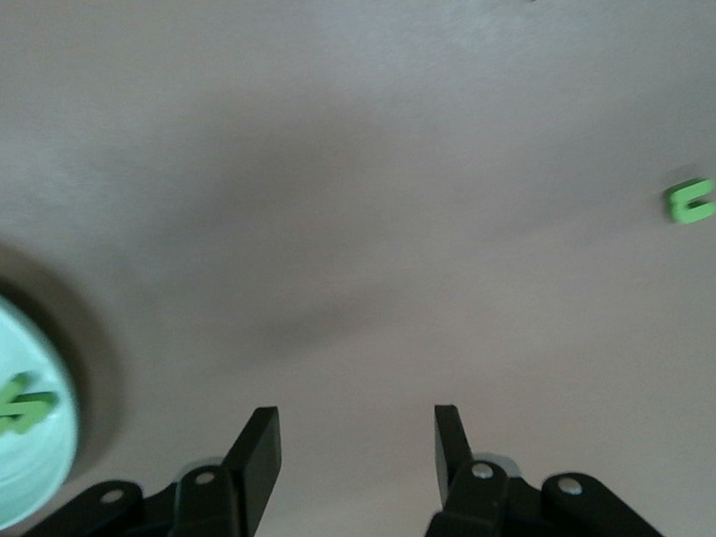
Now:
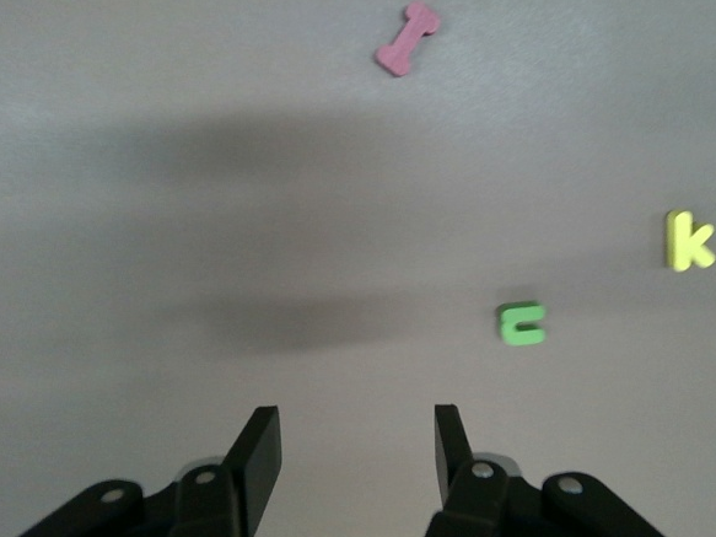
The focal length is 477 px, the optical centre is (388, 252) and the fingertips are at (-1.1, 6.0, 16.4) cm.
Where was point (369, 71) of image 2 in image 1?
[510, 1]
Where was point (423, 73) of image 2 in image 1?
out of view
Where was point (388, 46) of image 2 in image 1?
out of view
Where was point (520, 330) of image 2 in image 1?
[690, 208]
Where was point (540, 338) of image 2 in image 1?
[712, 211]
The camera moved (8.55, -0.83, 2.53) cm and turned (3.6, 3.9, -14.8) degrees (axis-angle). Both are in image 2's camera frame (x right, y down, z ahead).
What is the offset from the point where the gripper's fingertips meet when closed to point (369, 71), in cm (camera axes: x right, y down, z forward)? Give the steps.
Match in image 1: (510, 1)
Lens distortion: small
Without the rotation = (510, 1) rotated by (-3.6, -3.9, 14.8) degrees = (527, 75)
Disparity in x = 527 - 369 = 158 px
Pixels from centre = 527 - 388 = 139 px
Depth = (focal length * move right - pixels from centre * move ahead) / disparity = (477 * 8.55 - 139 * 2.53) / 158 = (4078.35 - 351.67) / 158 = 3726.68 / 158 = 23.6 cm
Right of the camera = (x - centre x) * depth / focal length = (369 - 388) * 23.6 / 477 = -0.9 cm
Down from the camera = (y - centre y) * depth / focal length = (71 - 252) * 23.6 / 477 = -9.0 cm
From the fingertips = (right, down, depth) - fingertips = (-0.9, -9.0, 23.6) - (-1.1, 6.0, 16.4) = (0.2, -15.0, 7.2) cm
Is that point where the fingertips would close? no
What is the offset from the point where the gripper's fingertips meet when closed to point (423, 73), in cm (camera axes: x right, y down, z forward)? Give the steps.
Match in image 1: out of view, so can't triangulate
Depth by eye: about 23.3 cm
Right of the camera = (x - centre x) * depth / focal length = (423 - 388) * 23.3 / 477 = 1.7 cm
Down from the camera = (y - centre y) * depth / focal length = (73 - 252) * 23.3 / 477 = -8.7 cm
From the fingertips = (right, down, depth) - fingertips = (1.7, -8.7, 23.3) - (-1.1, 6.0, 16.4) = (2.8, -14.7, 6.9) cm
Is that point where the fingertips would close? no
